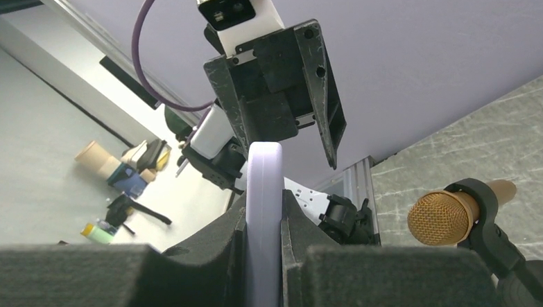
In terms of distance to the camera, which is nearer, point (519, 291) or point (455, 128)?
point (519, 291)

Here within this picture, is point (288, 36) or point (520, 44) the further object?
point (520, 44)

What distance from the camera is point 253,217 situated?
3.89 inches

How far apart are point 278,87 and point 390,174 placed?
59.6 cm

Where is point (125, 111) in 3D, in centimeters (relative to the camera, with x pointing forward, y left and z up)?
(308.1, 147.2, 42.1)

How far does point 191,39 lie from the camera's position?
74.8 centimetres

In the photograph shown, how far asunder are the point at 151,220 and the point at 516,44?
9.273ft

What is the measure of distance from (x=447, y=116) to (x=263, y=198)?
812 millimetres

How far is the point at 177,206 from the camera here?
2959 mm

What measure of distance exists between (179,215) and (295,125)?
2.854 metres

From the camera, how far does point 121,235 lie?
270.9cm

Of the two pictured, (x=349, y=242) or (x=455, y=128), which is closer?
(x=349, y=242)

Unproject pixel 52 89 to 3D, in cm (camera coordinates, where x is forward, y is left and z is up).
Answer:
(301.4, 216.3, 63.0)

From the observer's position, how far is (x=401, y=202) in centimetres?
68.4

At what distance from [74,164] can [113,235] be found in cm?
76.8

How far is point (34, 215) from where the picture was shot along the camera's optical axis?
2441 millimetres

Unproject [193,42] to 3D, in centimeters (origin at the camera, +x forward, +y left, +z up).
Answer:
(75.2, 19.4, 27.5)

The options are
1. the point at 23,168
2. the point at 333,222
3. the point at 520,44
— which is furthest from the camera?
the point at 23,168

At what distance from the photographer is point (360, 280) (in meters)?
0.031

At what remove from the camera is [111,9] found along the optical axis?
0.733 m

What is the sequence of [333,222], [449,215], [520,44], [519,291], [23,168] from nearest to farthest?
[449,215]
[519,291]
[333,222]
[520,44]
[23,168]

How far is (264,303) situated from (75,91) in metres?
3.601

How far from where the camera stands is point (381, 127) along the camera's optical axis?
81.3cm
